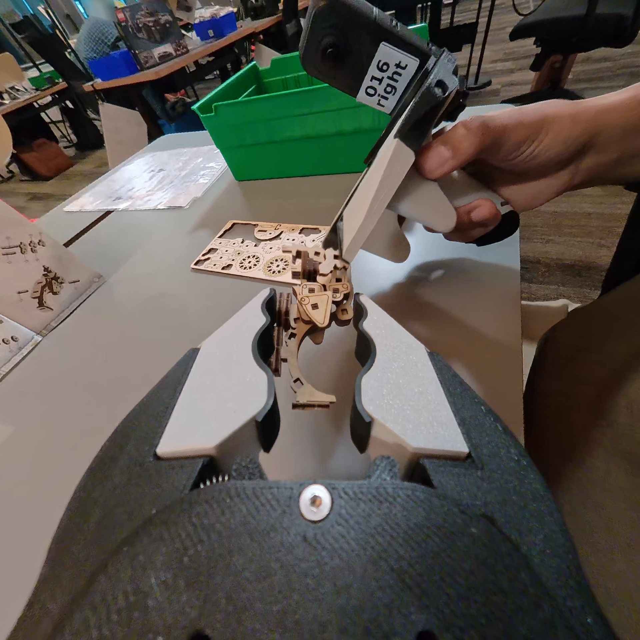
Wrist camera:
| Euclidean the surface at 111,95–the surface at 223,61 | 2.9 feet. |
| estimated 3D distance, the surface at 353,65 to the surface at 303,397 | 0.7 feet. |
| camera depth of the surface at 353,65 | 0.6 feet. |
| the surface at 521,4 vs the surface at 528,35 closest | The surface at 528,35. |
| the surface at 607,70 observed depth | 6.7 feet. |
